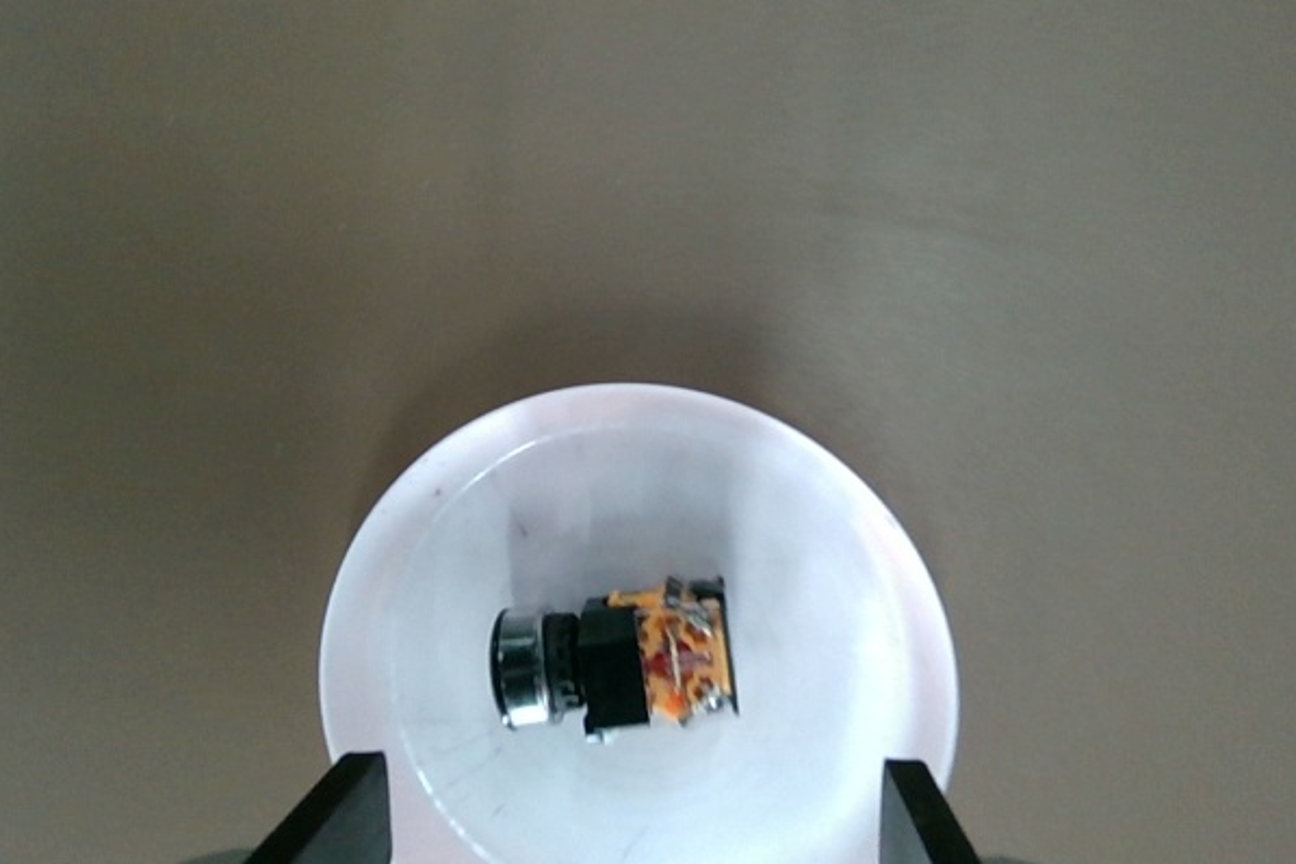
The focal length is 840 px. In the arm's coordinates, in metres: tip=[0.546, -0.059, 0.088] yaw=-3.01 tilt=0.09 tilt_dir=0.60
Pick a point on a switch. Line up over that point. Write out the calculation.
Switch: pixel (642, 663)
Spot straight below the gripper: (674, 656)
Gap right in the image: about -0.008 m
Gap up in the image: about -0.002 m
Image right, in the arm's axes = (cos(yaw), sin(yaw)) = (cos(-3.01), sin(-3.01)) = (-0.991, -0.131)
Image up, in the arm's axes = (-sin(yaw), cos(yaw)) = (0.131, -0.991)
Move = gap right * image right + gap up * image up = -0.008 * (-0.991, -0.131) + (-0.002) * (0.131, -0.991) = (0.008, 0.003) m
Target = tip + move = (0.546, -0.059) + (0.008, 0.003) = (0.554, -0.056) m
Length of the move = sqrt(0.008^2 + 0.003^2) = 0.009 m
Lined up before the move (within 0.02 m)? 0.009 < 0.02, so yes
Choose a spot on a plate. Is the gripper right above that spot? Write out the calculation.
Plate: pixel (651, 481)
Spot straight below the gripper: (674, 656)
Gap right in the image: about -0.008 m
Gap up in the image: about 0.043 m
Image right, in the arm's axes = (cos(yaw), sin(yaw)) = (cos(-3.01), sin(-3.01)) = (-0.991, -0.131)
Image up, in the arm's axes = (-sin(yaw), cos(yaw)) = (0.131, -0.991)
Move = gap right * image right + gap up * image up = -0.008 * (-0.991, -0.131) + 0.043 * (0.131, -0.991) = (0.014, -0.042) m
Target = tip + move = (0.546, -0.059) + (0.014, -0.042) = (0.560, -0.101) m
Length of the move = sqrt(0.014^2 + (-0.042)^2) = 0.044 m
Lined up (within 0.02 m)? 0.044 >= 0.02, so no
